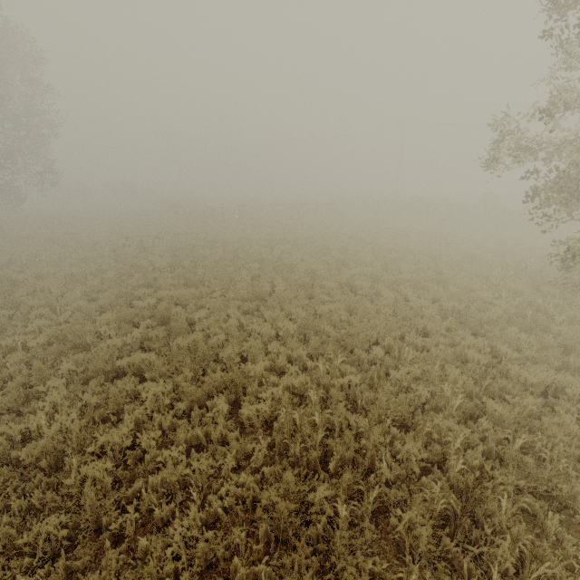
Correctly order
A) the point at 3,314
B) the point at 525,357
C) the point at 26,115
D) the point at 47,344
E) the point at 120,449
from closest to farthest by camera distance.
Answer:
1. the point at 120,449
2. the point at 525,357
3. the point at 47,344
4. the point at 3,314
5. the point at 26,115

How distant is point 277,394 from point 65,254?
679 inches

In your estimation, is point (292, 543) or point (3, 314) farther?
point (3, 314)

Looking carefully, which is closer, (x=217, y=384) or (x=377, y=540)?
(x=377, y=540)

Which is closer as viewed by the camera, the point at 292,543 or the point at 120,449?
the point at 292,543

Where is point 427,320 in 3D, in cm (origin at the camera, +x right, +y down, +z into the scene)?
(435, 96, 920)

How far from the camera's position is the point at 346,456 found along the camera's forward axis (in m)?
5.02

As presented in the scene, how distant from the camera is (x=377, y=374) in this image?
6527 millimetres

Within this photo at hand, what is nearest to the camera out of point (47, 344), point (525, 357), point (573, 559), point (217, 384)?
point (573, 559)

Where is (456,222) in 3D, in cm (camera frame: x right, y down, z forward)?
(1494, -606, 2605)

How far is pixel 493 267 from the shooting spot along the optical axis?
14.0m

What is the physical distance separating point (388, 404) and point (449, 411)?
1.25 m

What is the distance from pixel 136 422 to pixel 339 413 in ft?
13.5

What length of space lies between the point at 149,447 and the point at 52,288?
10516 millimetres

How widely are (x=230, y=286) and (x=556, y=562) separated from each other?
10351 mm

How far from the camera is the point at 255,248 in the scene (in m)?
18.8

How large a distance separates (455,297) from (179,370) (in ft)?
30.9

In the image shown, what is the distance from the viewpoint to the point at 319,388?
662cm

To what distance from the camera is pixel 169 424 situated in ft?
18.8

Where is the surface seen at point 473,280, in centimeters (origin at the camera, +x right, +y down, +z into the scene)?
(863, -45, 1363)

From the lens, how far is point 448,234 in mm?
22250

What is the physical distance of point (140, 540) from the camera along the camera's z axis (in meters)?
4.13

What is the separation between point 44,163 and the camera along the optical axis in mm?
29234
